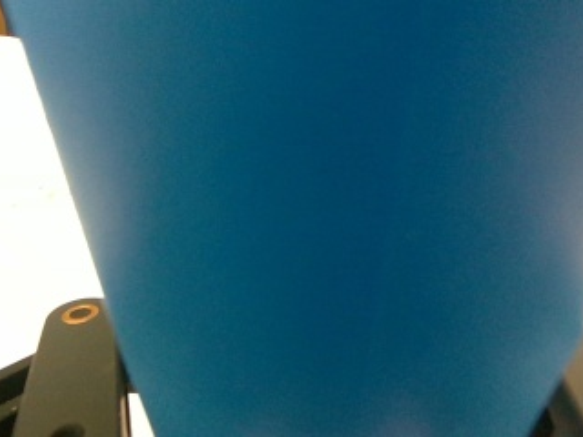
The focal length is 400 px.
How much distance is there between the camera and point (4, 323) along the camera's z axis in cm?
13.7

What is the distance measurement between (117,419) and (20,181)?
0.214 meters

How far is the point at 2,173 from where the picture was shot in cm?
22.3

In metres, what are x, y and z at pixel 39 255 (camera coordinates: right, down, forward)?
(-0.111, 0.017, 0.166)

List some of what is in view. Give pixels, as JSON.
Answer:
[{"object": "bottle", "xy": [350, 219]}]

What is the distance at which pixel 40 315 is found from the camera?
0.140 m

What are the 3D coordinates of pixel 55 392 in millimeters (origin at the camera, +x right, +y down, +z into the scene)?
(-36, 27, 58)

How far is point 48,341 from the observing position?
2.77 inches

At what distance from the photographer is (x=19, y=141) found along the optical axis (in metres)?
0.259

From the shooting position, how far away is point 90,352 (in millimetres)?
68

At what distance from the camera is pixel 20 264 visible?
16.1cm

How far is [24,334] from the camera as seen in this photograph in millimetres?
134
